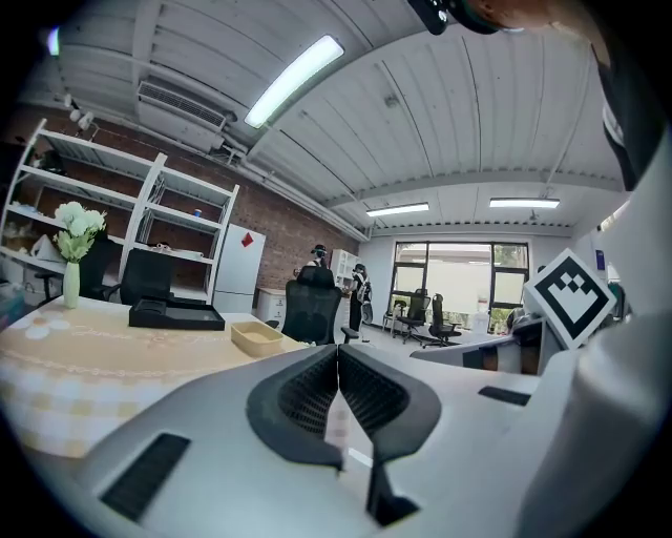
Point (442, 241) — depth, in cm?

roughly 365.1 centimeters

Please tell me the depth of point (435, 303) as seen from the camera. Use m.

roughly 2.630 meters

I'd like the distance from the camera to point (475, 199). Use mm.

roughly 2160 millimeters

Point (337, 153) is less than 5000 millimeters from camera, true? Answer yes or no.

yes

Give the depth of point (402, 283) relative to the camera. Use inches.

roughly 162.6 inches

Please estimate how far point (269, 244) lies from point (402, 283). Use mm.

roughly 3446 millimeters

